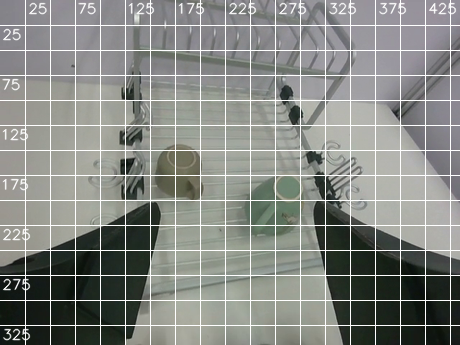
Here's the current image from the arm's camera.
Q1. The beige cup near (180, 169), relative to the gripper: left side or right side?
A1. left

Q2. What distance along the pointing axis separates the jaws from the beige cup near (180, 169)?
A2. 0.163 m

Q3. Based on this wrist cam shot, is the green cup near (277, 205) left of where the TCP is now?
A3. no

